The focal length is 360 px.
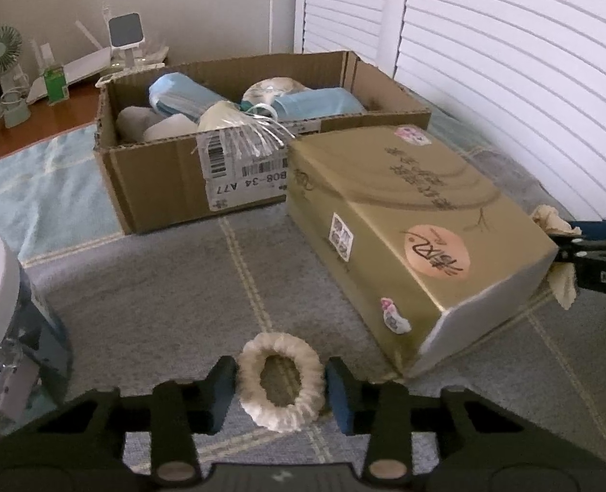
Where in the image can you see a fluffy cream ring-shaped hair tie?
(281, 388)

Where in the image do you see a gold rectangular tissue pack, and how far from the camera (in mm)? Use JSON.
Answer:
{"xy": [421, 231], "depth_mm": 147}

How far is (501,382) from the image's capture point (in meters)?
0.161

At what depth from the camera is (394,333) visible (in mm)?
154

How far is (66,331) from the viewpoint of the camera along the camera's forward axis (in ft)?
0.542

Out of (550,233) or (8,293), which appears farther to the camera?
(550,233)

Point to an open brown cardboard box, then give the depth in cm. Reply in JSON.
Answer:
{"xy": [170, 182], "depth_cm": 20.0}

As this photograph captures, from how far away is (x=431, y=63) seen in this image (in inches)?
16.67

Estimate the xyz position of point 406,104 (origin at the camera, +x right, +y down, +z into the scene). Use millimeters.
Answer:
(81, -110, 256)

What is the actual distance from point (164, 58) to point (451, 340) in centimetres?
81.2

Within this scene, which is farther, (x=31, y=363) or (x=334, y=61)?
(x=334, y=61)

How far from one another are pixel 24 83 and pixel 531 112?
2.801ft

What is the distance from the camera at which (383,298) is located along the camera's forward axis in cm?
15.6

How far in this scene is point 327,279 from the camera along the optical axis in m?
0.203

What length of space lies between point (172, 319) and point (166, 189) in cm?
7.8

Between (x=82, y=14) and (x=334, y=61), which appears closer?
(x=334, y=61)

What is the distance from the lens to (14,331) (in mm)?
110

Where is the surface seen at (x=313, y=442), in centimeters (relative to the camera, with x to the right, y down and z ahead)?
(0.5, 8.4, 13.9)

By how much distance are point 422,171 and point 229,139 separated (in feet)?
0.350

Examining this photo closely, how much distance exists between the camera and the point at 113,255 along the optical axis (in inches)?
8.12
